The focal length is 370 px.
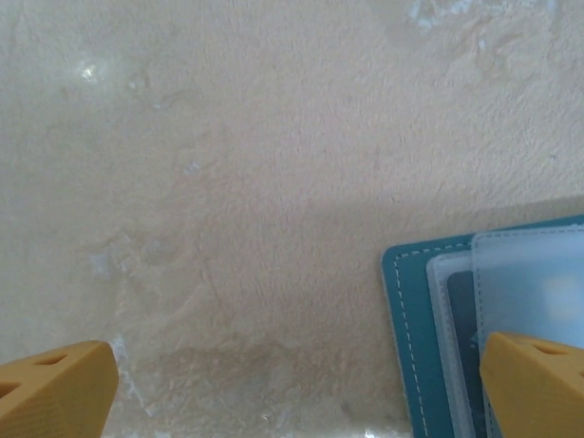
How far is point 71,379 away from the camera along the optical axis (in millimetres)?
79

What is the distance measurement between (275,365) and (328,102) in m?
0.083

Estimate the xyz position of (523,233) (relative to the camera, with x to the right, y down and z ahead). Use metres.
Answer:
(0.063, 0.004, 0.099)

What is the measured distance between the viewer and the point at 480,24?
10.9 centimetres

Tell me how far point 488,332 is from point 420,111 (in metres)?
0.065

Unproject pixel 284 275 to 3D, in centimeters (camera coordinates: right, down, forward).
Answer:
(-0.2, 1.7, 11.4)

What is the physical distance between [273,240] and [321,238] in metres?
0.015

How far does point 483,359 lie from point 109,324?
112 millimetres

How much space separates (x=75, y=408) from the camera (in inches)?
3.18

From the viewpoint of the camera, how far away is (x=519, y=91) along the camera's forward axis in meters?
0.107

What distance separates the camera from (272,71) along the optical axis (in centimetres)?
11.7

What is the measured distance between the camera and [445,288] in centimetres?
10.1

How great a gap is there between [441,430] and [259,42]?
5.02 inches

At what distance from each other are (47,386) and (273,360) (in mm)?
60

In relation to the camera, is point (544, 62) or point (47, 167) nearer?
point (544, 62)

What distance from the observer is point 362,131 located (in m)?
0.113

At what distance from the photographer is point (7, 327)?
12.7cm

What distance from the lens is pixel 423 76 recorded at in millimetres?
111

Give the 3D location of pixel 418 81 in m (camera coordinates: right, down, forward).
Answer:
(0.038, -0.041, 0.111)

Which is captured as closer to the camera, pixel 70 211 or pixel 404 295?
pixel 404 295

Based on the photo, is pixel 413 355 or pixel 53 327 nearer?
pixel 413 355
